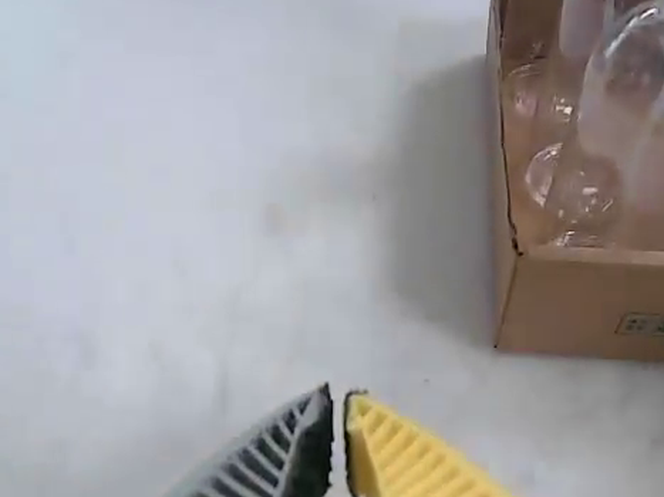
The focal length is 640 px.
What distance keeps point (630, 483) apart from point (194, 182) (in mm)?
192

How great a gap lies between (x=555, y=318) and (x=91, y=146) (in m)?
0.206

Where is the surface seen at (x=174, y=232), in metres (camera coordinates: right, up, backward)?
(-0.060, 0.006, -0.252)

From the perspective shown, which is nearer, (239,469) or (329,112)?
(239,469)

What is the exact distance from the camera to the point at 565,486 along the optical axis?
0.585 feet

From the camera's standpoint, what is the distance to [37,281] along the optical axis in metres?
0.244

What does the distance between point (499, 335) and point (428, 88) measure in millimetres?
132

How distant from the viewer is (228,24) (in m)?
0.332

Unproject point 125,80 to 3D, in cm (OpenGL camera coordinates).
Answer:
(-9.5, 7.8, -31.1)

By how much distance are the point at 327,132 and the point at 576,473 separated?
6.58 inches

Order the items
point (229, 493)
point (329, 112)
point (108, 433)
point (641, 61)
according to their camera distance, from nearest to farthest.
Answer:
point (229, 493) → point (641, 61) → point (108, 433) → point (329, 112)

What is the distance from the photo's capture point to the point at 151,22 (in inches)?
13.33

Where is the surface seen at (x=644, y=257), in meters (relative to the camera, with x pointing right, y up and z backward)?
(0.081, -0.002, -0.162)

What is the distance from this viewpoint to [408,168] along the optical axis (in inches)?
10.24

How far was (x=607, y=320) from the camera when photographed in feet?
0.601

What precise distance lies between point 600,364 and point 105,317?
169 mm

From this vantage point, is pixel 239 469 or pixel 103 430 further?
pixel 103 430

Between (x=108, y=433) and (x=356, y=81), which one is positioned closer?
(x=108, y=433)

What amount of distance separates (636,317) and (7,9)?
34.2cm

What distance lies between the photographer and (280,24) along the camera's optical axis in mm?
328

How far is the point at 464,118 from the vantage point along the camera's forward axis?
0.274 meters

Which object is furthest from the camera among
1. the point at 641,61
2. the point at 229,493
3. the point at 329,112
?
the point at 329,112

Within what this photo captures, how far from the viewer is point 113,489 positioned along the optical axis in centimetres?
19.1
